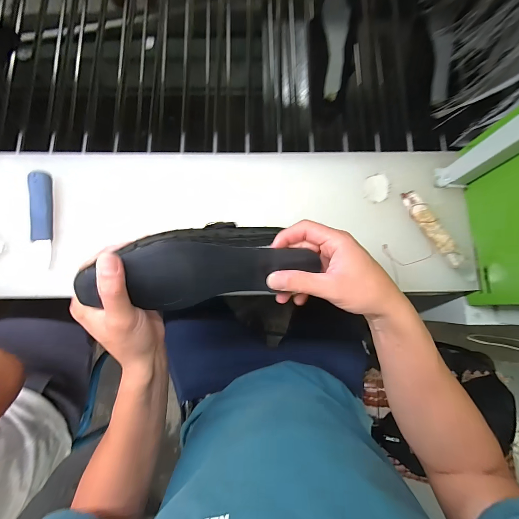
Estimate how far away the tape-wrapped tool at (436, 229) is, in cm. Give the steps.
Edge pixels: (405, 192), (460, 265)
True span across the view ~ 14.4 cm
Span in pixels = sqrt((460 - 405)**2 + (265 - 192)**2) = 91 px
Focal length ~ 260 px
Depth = focal length * true span / span in pixels = 260 * 14.4 / 91 = 41.1 cm
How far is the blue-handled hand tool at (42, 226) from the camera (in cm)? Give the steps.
Edge pixels: (40, 171), (45, 269)
True span across the view ~ 15.6 cm
Span in pixels = sqrt((45 - 40)**2 + (269 - 171)**2) = 98 px
Depth = focal length * true span / span in pixels = 260 * 15.6 / 98 = 41.4 cm
